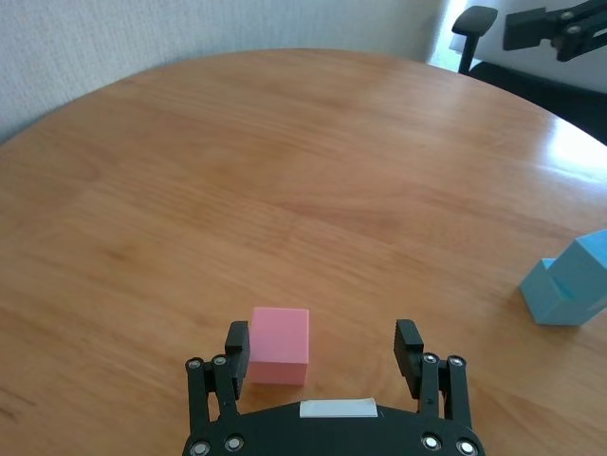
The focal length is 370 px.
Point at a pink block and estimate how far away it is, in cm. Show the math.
Location: (278, 345)
Opposite edges: (277, 383), (280, 309)
Span in the image = sqrt((280 - 277)^2 + (383 - 309)^2) = 74 px
Real span: about 3.9 cm
Distance from the camera = focal length * real span / span in the image = 370 * 3.9 / 74 = 19.5 cm
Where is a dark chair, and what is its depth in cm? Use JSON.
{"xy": [470, 20], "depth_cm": 101.6}
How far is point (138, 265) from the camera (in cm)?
25.1
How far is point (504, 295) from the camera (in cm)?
24.5
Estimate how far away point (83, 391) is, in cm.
19.6
